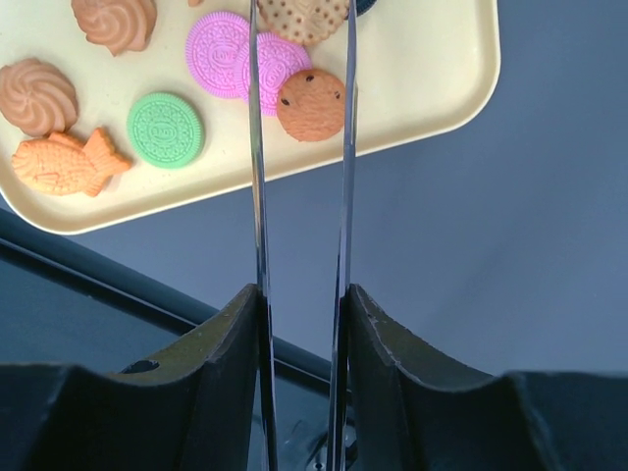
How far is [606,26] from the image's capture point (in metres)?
0.222

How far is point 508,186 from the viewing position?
25.8cm

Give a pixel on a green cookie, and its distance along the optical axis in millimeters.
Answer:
[163,129], 224 millimeters

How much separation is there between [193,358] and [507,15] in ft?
0.810

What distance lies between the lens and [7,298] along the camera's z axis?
0.271 m

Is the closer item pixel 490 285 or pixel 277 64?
pixel 277 64

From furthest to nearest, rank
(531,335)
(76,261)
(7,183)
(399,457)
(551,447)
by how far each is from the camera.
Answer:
(531,335) > (76,261) > (7,183) > (399,457) > (551,447)

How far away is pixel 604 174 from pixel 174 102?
28.2 cm

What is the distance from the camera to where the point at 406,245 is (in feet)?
0.892

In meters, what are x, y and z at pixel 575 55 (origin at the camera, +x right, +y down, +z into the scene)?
(0.156, -0.110, 0.227)

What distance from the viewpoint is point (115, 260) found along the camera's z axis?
0.878 ft

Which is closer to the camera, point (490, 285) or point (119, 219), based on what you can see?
point (119, 219)

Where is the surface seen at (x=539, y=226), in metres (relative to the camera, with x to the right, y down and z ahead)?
(0.160, -0.009, 0.270)

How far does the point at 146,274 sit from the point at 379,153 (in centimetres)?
18.1

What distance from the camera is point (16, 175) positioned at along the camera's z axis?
0.235 m

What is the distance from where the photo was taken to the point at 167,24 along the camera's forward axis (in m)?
0.210

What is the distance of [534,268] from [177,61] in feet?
0.918

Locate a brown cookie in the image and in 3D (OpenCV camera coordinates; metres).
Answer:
(309, 103), at (-0.002, -0.076, 0.216)

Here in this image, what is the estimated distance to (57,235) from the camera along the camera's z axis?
0.266 meters
